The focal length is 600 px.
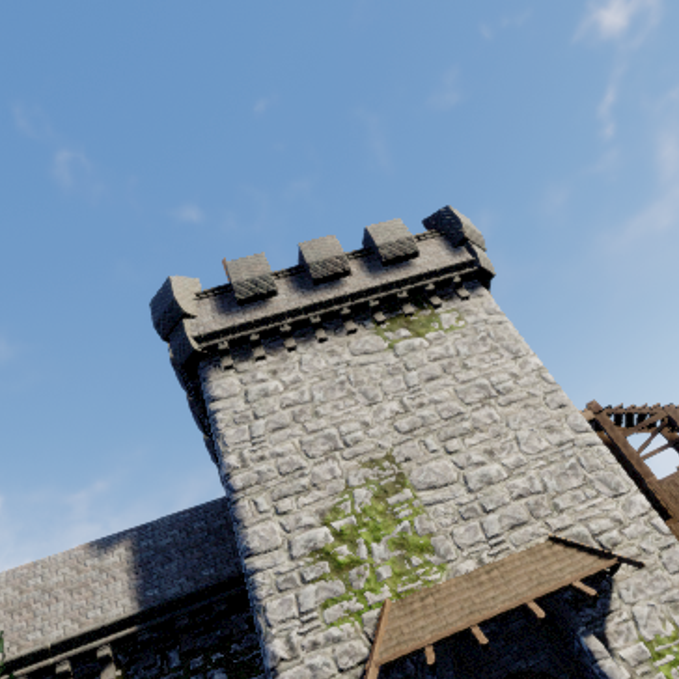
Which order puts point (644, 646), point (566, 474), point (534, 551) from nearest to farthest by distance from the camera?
point (644, 646) < point (534, 551) < point (566, 474)

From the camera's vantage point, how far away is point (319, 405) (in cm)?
1726

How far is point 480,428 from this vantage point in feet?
53.4

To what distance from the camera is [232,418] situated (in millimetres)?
17198

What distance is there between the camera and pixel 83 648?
15.8 meters

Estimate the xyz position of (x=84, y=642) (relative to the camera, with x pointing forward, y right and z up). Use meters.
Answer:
(15.93, -6.50, -7.86)

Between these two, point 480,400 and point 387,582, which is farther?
point 480,400

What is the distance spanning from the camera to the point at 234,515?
50.2 ft

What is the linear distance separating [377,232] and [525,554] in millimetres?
11809

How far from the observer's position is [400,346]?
1859cm

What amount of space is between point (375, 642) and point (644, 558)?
21.4 ft

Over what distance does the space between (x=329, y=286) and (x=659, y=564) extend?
1231cm

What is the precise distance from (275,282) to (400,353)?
190 inches

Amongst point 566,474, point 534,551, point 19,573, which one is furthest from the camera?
point 19,573

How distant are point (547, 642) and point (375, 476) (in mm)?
5446

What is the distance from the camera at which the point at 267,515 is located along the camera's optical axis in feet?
49.4

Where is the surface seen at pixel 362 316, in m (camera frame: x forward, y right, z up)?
(19.62, 0.83, 0.72)

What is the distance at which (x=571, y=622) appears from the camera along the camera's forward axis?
41.5 feet

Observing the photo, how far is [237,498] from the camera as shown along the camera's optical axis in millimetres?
15498

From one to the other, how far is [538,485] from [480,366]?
4129 millimetres

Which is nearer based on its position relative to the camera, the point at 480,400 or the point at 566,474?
the point at 566,474

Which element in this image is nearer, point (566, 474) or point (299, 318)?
point (566, 474)

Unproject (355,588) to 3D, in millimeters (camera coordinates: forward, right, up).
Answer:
(13630, 408, -5693)
